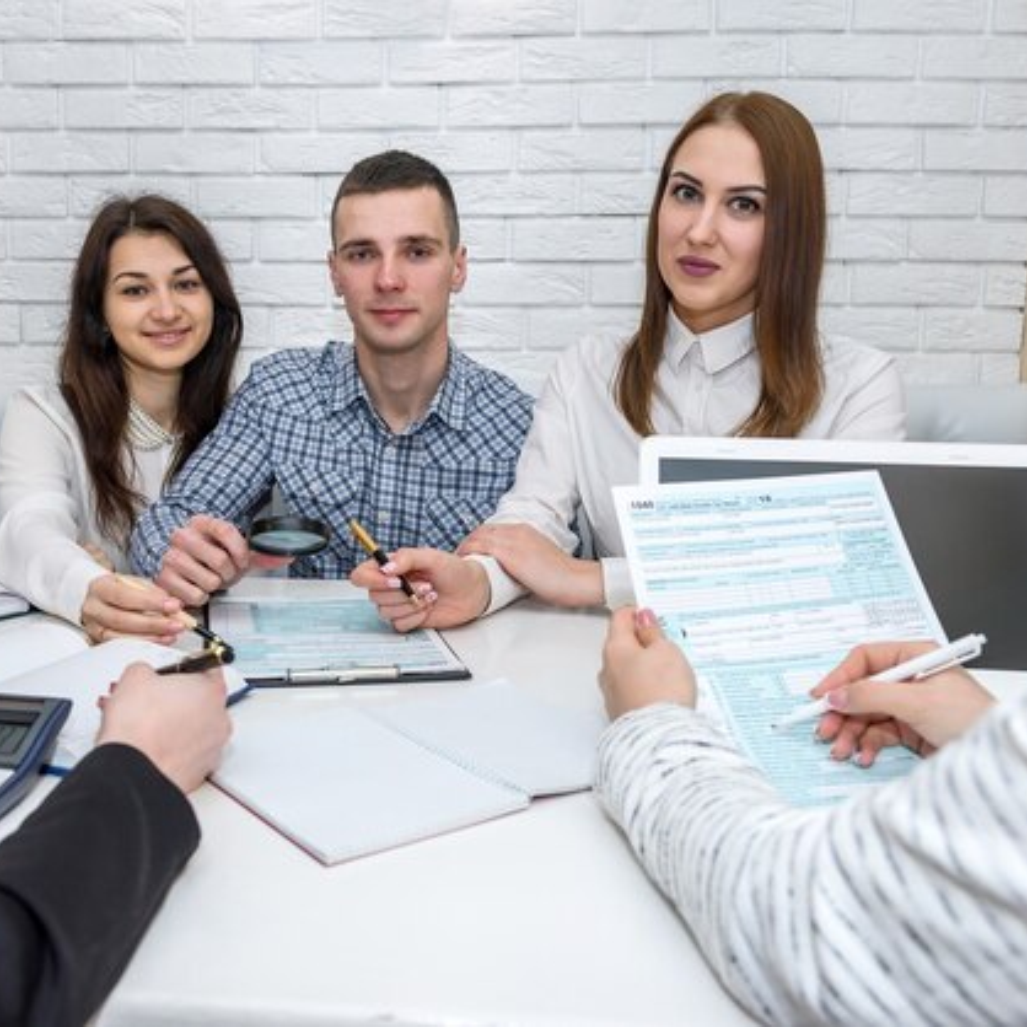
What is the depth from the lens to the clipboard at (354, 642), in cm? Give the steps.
Opposite edges: (226, 642), (448, 643)
Real size across the line of sight: about 25.7 cm
Size in pixels = sqrt((448 - 226)^2 + (643 - 642)^2) = 222 px
Focal length: about 1230 px
Distance = focal length * real size / size in pixels = 1230 * 25.7 / 222 = 142.4 cm
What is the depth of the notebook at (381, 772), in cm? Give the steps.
Opposite edges: (213, 782), (596, 755)
Real size across the line of sight: about 32.5 cm
Size in pixels = sqrt((596 - 213)^2 + (782 - 755)^2) = 384 px
Distance = focal length * real size / size in pixels = 1230 * 32.5 / 384 = 104.1 cm
